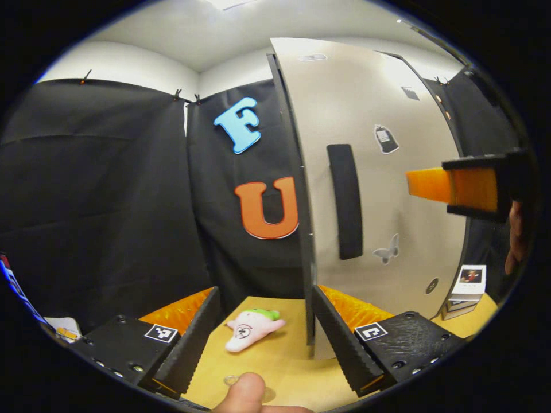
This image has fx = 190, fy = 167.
Distance of pixel (164, 161) from the lens? Answer: Around 0.80 m.
What depth does the camera see pixel (244, 213) at? Answer: I'd estimate 0.91 m.
If I'm looking through this camera, how far away is pixel (175, 140)? Answer: About 0.86 m from the camera.
I'm wondering how far pixel (164, 161) is from pixel (322, 240). Answer: Just about 0.89 m.
Find the depth of pixel (218, 159). Answer: Looks like 0.94 m.
Identify whichever of pixel (322, 240) and pixel (248, 132) lies farther from the camera. Answer: Pixel (248, 132) is the more distant one.
